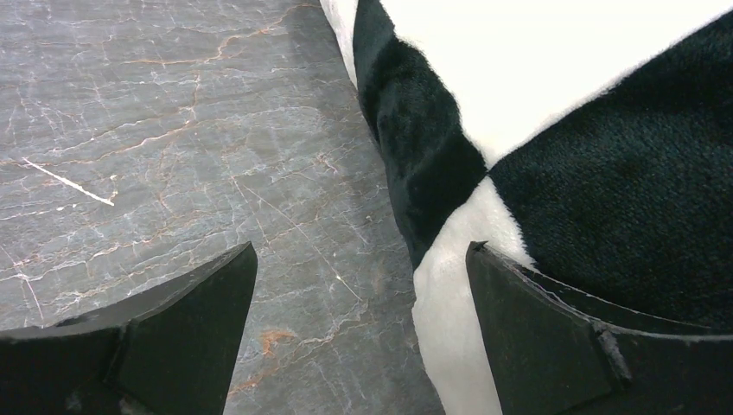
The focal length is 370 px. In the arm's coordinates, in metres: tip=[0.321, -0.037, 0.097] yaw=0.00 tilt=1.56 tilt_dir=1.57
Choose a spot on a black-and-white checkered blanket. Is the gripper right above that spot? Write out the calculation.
Black-and-white checkered blanket: pixel (562, 130)
Where the gripper would land: (329, 330)
Offset right in the picture ≈ 0.055 m
Offset up in the picture ≈ 0.017 m
Picture right, in the arm's axes = (cos(yaw), sin(yaw)) = (cos(0.00), sin(0.00)) = (1.000, 0.000)
Picture up, in the arm's axes = (-sin(yaw), cos(yaw)) = (0.000, 1.000)
Move = offset right * picture right + offset up * picture up = 0.055 * (1.000, 0.000) + 0.017 * (0.000, 1.000) = (0.055, 0.017) m
Target = tip + move = (0.321, -0.037) + (0.055, 0.017) = (0.376, -0.020) m
Length of the move = sqrt(0.055^2 + 0.017^2) = 0.058 m
Lined up (within 0.02 m)? 0.058 >= 0.02, so no
